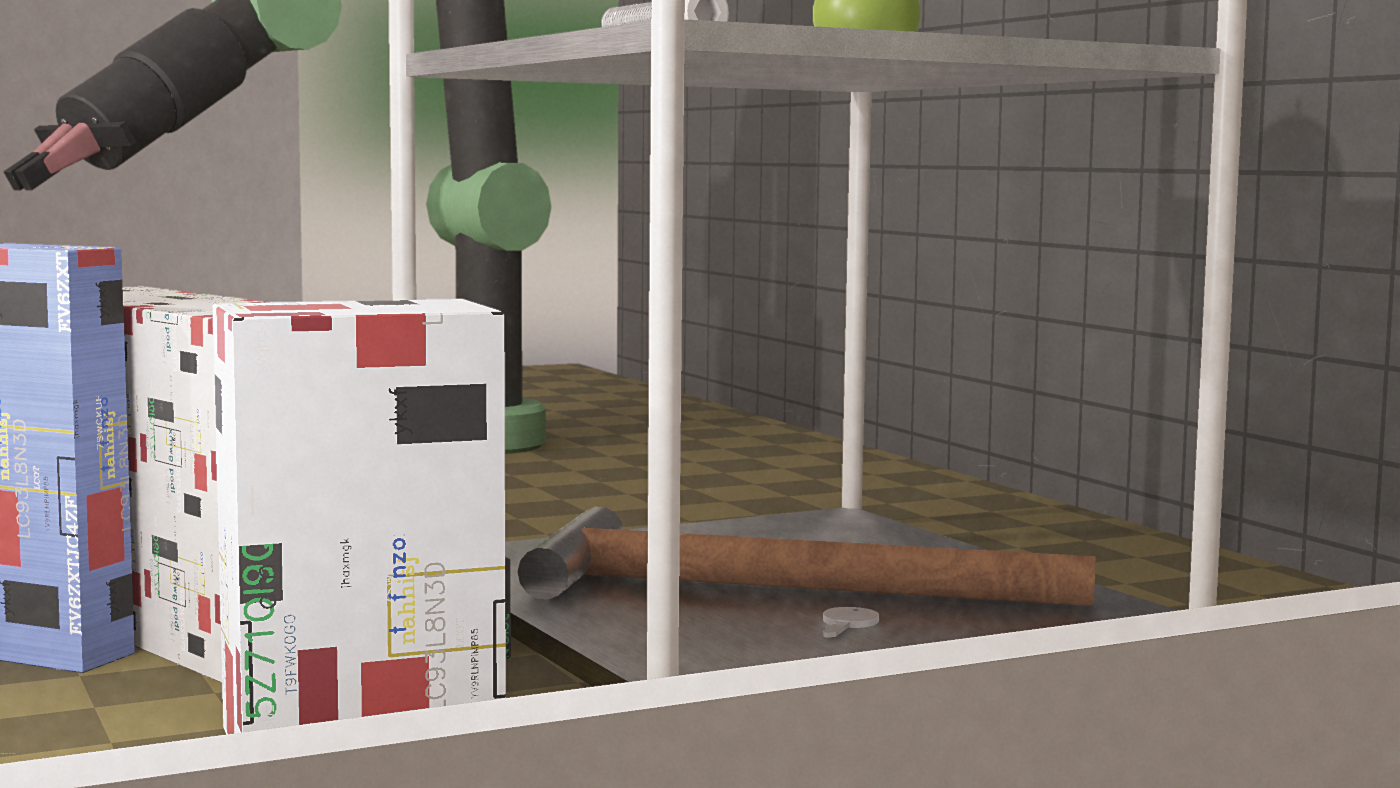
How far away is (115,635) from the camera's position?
815 millimetres

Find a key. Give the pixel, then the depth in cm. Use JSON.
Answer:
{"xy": [848, 619], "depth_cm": 84.7}

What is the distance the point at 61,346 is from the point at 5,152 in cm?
466.9

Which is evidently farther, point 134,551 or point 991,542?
point 991,542

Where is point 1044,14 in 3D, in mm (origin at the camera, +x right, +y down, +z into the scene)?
(254, -280, 1303)

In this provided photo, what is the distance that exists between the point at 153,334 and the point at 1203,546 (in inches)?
19.98

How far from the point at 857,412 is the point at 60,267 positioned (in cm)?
52.3

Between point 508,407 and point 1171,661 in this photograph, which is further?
point 508,407

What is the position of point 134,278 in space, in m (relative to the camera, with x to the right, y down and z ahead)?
(-1.794, -0.366, 5.594)

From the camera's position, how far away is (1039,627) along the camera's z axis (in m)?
0.849

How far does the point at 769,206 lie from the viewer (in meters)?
1.700

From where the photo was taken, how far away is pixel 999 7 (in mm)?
1352

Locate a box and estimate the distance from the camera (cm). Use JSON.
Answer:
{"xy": [359, 508], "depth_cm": 66.8}

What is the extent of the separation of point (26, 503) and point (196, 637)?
0.098 metres

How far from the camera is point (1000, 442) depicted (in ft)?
4.522

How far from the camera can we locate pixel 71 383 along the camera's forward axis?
0.779 meters

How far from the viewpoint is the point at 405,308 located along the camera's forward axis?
27.07 inches

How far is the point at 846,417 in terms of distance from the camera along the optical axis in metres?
1.129

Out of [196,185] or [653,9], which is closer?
[653,9]
